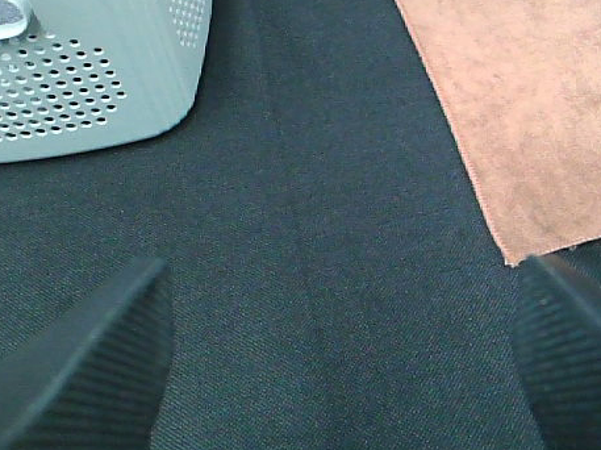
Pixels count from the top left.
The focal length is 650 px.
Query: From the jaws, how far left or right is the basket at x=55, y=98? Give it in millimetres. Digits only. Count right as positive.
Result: -181
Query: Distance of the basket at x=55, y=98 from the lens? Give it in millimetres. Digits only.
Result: 424
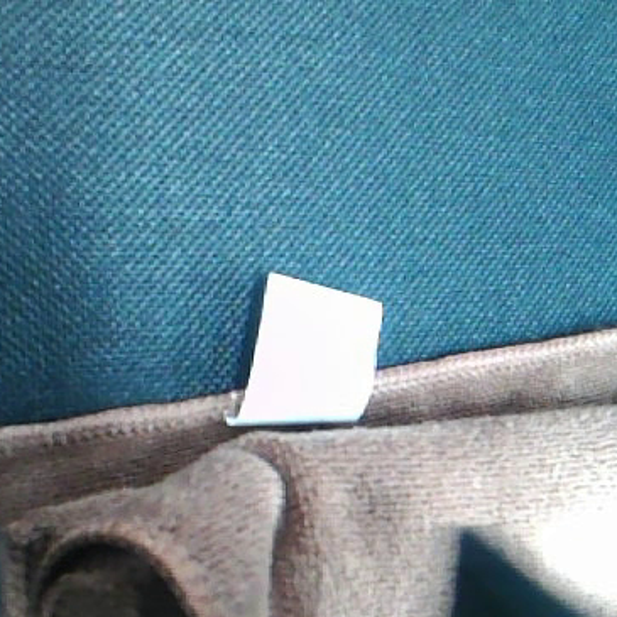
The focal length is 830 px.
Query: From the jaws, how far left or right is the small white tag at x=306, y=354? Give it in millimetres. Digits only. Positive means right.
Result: 21
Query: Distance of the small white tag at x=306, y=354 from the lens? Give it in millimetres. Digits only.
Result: 179
